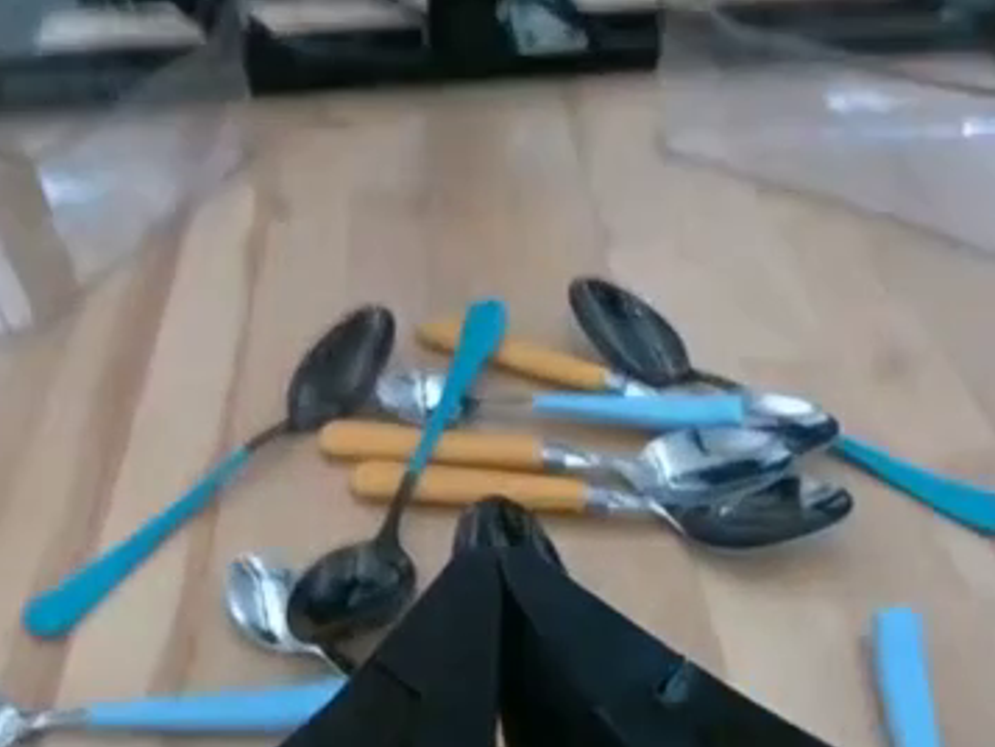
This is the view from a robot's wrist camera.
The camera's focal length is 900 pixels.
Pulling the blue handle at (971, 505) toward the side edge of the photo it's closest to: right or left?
right
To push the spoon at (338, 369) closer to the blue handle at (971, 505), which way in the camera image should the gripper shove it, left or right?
right
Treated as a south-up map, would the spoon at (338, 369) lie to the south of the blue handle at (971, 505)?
yes
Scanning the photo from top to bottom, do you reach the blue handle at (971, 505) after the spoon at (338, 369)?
yes
